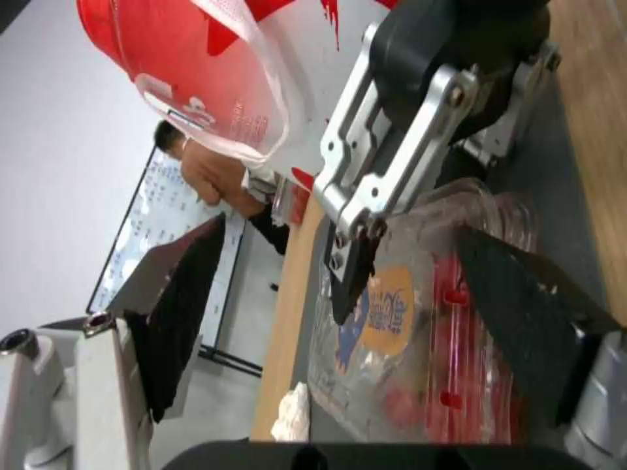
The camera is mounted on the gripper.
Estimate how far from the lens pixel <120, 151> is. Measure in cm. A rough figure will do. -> 296 cm
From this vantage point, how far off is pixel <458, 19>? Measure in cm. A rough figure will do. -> 10 cm
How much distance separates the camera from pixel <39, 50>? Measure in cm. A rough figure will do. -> 300 cm
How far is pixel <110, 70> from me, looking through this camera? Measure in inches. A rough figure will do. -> 125 in
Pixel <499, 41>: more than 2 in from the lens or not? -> Yes
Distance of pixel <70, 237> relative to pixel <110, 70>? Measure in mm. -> 1405 mm
